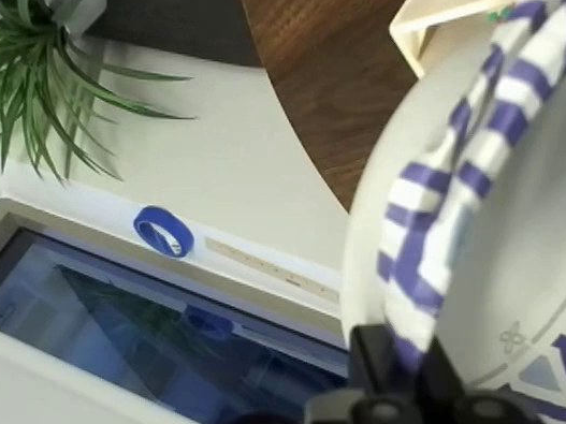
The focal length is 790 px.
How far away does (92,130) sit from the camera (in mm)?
1214

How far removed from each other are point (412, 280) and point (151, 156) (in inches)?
41.96

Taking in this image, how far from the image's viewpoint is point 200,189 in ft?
3.772

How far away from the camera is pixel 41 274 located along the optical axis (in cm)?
145.4

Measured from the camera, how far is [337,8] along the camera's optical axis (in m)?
0.431

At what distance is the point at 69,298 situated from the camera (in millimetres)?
1438

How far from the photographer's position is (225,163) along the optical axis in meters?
1.170

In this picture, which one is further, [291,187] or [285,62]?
[291,187]

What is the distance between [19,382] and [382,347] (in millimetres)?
1138

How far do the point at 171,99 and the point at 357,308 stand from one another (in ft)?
3.621

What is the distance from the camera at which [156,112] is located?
3.993 ft

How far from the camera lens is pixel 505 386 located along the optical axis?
0.199m

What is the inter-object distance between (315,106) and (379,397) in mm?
390

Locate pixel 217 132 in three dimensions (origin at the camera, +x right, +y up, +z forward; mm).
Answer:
(-100, 119, 1199)

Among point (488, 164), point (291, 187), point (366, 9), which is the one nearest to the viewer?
point (488, 164)

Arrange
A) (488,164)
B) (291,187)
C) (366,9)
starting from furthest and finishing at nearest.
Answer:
(291,187) → (366,9) → (488,164)

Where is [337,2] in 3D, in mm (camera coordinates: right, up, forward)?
(29, 110, 429)

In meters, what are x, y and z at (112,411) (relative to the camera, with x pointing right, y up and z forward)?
(-0.258, -0.301, 1.159)

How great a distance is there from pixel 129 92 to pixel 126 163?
121 mm

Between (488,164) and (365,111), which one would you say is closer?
(488,164)

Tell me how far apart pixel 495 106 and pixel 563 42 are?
0.050 feet

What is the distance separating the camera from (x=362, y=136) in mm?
503
